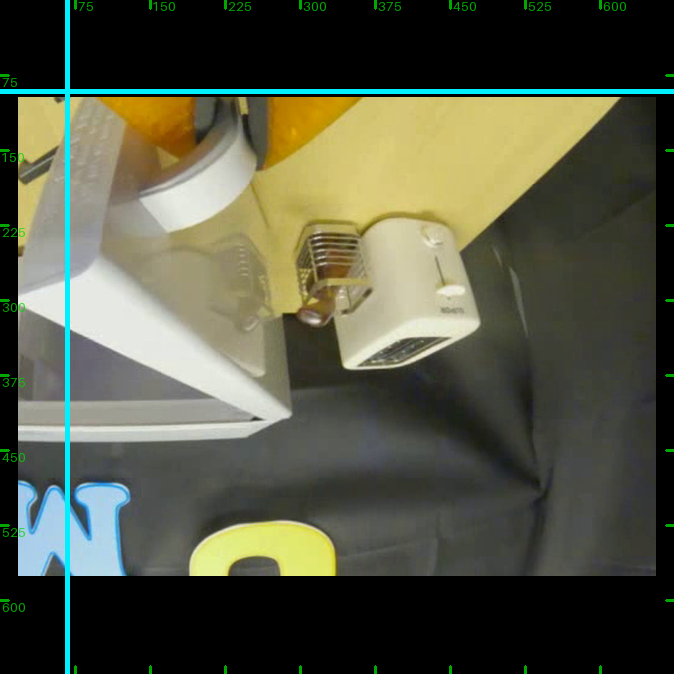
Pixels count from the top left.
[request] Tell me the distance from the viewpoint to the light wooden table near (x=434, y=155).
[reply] 40.3 cm
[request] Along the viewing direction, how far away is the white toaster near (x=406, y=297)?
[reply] 48.5 cm
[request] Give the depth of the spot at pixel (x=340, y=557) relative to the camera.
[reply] 70.0 cm
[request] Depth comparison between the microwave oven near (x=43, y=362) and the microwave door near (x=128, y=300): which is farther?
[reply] the microwave oven
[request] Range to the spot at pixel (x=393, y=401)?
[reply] 82.5 cm
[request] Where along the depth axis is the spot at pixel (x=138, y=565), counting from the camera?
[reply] 59.0 cm
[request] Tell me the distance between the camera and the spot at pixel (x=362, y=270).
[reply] 52.1 cm
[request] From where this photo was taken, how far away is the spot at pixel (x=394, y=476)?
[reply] 77.4 cm
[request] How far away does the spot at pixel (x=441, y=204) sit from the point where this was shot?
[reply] 50.6 cm
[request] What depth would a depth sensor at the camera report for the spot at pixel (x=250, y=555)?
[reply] 65.9 cm
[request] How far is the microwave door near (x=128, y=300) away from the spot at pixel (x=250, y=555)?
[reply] 76.4 cm
